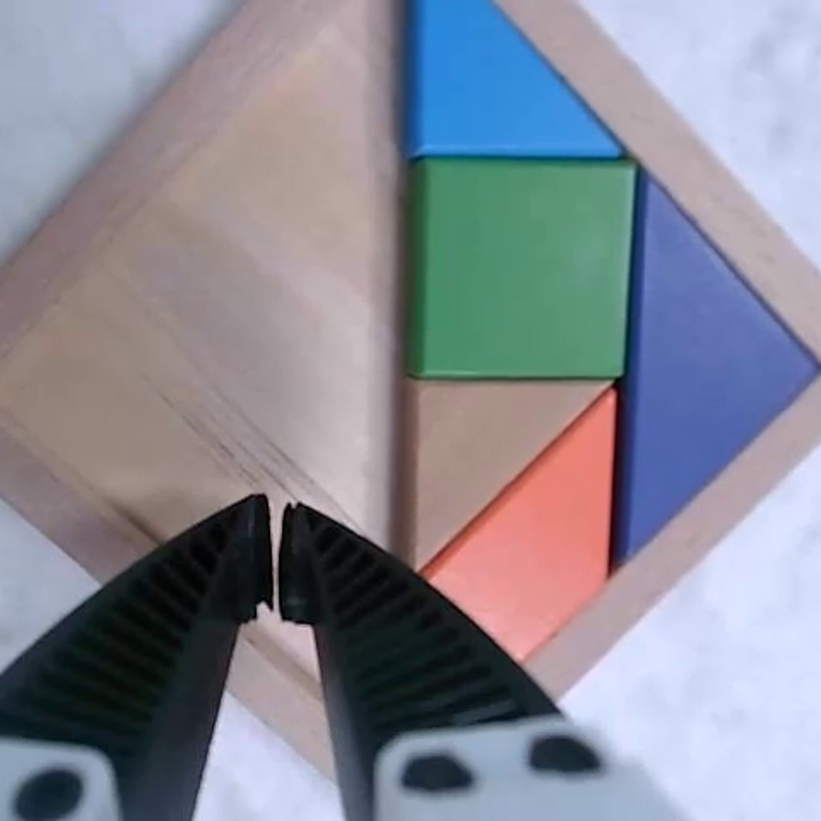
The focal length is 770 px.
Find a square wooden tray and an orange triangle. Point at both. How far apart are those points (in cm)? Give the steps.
Square wooden tray: pixel (171, 291), depth ~ 12.9 cm
Orange triangle: pixel (537, 539), depth ~ 13.2 cm
Offset across the image ~ 7.5 cm
Depth offset = 13.2 - 12.9 = 0.3 cm
Total distance = sqrt(offset across the image**2 + depth offset**2) = sqrt(7.5**2 + 0.3**2) = 7.5 cm
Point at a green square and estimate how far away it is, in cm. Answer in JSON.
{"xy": [520, 267], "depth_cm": 12.5}
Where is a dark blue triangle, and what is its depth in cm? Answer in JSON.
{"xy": [700, 366], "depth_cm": 13.0}
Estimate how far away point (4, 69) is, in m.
0.124
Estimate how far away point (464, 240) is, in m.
0.124
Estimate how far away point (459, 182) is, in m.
0.123
